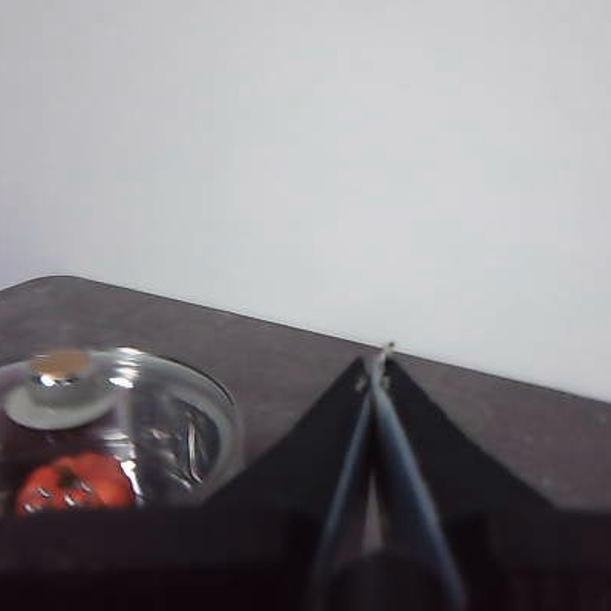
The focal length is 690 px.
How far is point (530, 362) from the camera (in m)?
0.87
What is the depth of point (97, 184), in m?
1.05
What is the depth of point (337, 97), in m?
0.87
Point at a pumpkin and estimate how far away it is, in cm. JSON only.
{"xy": [71, 486], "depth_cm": 48.0}
